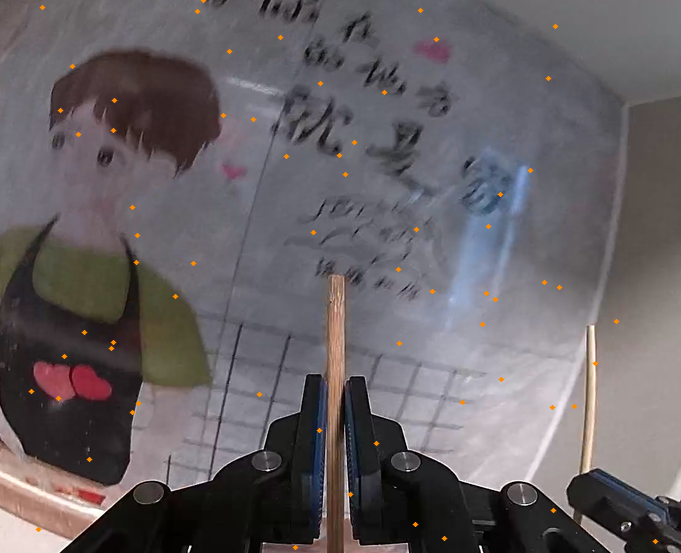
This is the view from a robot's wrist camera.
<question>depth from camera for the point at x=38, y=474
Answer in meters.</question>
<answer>0.269 meters.</answer>
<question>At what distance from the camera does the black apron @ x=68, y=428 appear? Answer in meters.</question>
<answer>0.275 meters.</answer>
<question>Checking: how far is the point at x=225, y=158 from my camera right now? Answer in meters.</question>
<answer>0.280 meters.</answer>
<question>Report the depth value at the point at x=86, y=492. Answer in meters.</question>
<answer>0.284 meters.</answer>
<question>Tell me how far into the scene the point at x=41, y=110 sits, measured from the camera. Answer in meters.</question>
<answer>0.235 meters.</answer>
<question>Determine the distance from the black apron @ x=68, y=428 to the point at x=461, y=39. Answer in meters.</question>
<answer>0.538 meters.</answer>
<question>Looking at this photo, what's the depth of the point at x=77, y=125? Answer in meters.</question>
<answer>0.247 meters.</answer>
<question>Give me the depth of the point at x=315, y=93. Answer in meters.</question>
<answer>0.288 meters.</answer>
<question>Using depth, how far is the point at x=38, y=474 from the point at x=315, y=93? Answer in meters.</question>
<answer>0.472 meters.</answer>
